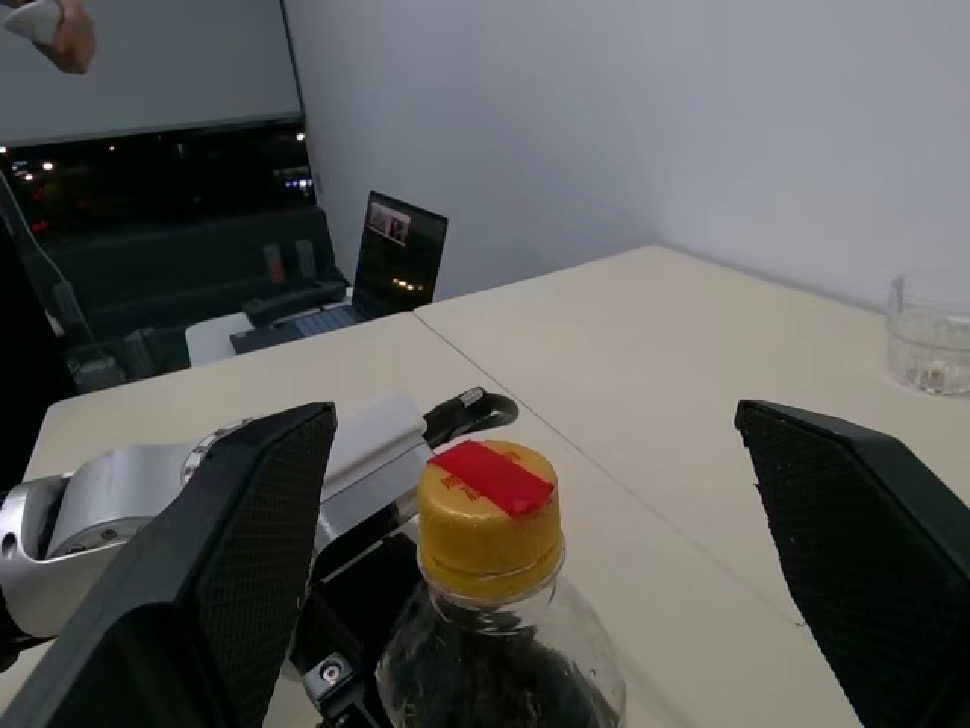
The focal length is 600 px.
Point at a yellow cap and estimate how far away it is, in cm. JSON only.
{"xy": [482, 552], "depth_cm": 10.3}
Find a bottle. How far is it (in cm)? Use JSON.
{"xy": [496, 645], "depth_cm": 11.9}
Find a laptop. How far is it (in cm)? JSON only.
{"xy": [402, 243], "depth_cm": 87.1}
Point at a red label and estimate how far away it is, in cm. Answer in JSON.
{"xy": [487, 470], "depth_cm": 11.3}
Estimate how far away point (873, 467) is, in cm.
7.0
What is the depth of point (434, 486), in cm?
11.1
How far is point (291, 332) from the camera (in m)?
0.940
